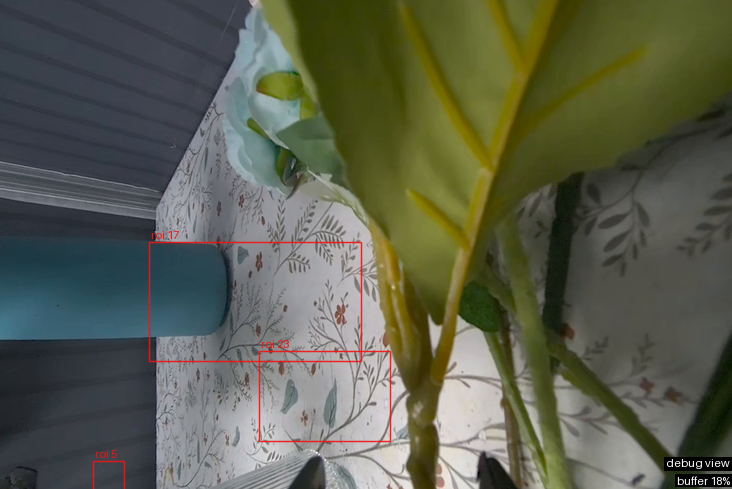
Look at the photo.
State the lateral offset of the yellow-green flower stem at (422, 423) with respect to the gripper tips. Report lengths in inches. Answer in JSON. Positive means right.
{"right_in": 0.2}

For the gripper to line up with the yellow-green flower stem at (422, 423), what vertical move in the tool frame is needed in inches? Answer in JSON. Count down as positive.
{"down_in": -0.7}

